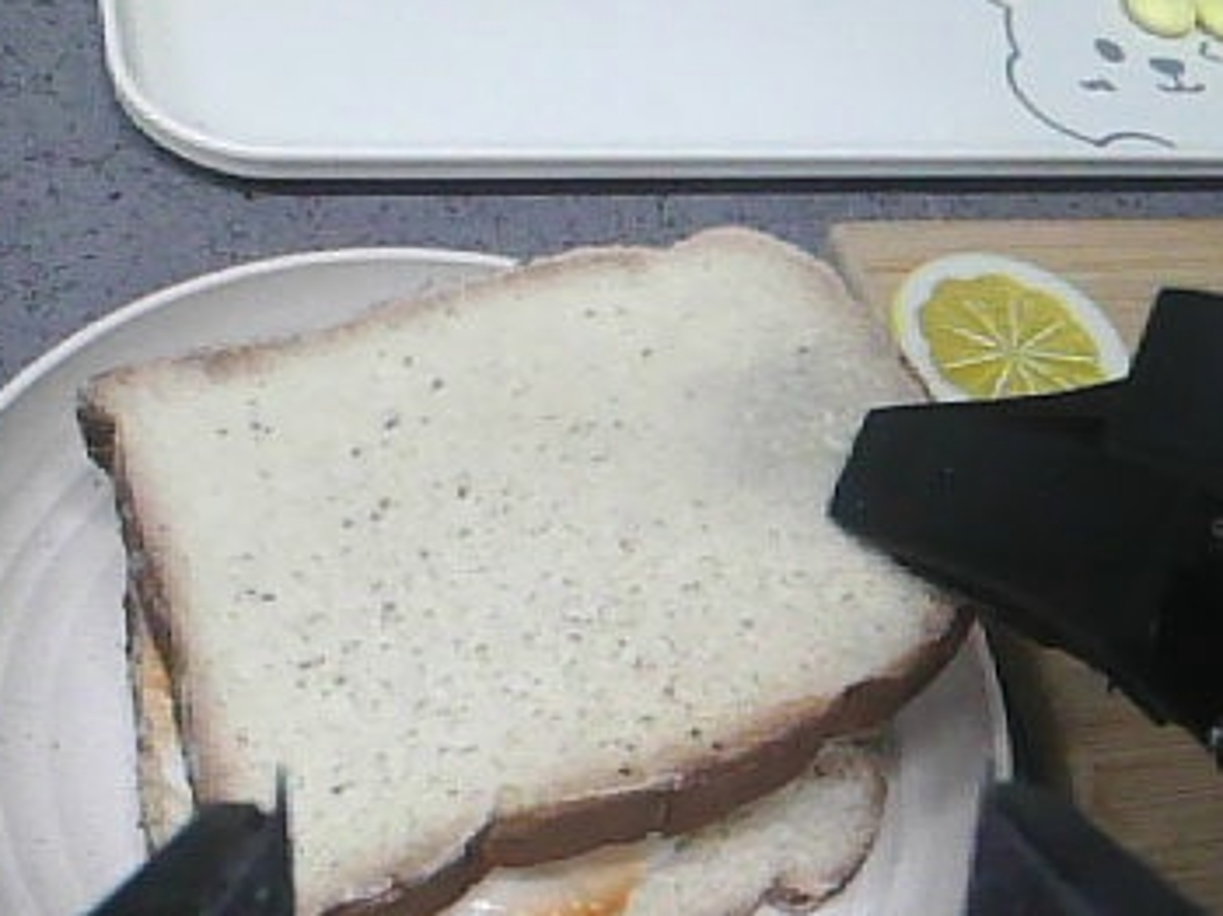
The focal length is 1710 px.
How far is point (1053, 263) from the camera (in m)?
0.418
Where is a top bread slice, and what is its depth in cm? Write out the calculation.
Pixel: (497, 578)
Edges: (173, 680), (832, 482)
Span in pixels = sqrt((832 - 173)^2 + (680 - 482)^2) = 688 px
Physical span: about 11.2 cm
Distance = focal length * physical span / span in pixels = 1710 * 11.2 / 688 = 27.8 cm
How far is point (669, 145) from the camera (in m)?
0.422
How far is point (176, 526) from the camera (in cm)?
27.6
